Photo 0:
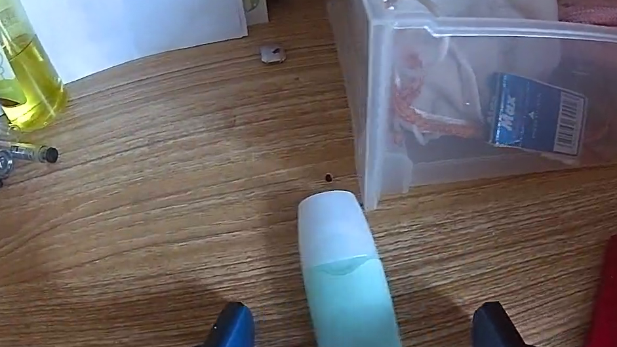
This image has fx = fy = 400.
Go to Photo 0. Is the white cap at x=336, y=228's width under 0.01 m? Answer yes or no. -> No
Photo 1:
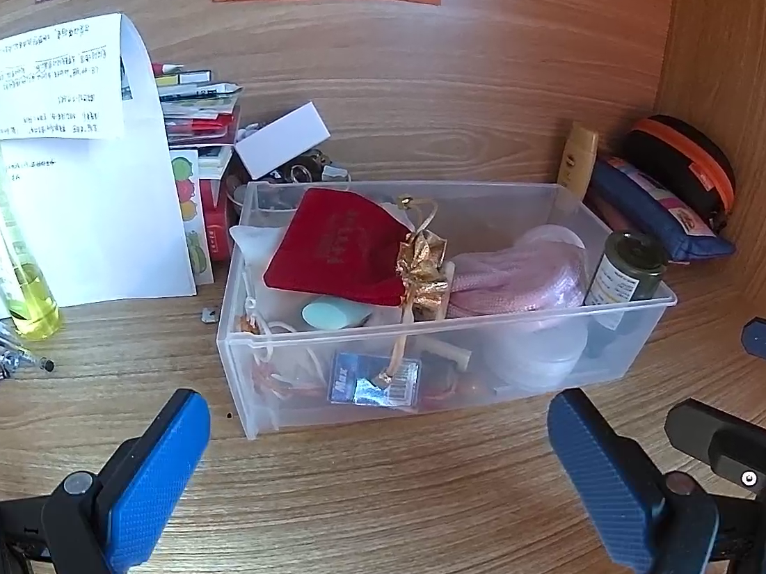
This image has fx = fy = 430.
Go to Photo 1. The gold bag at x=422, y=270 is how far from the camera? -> ~0.220 m
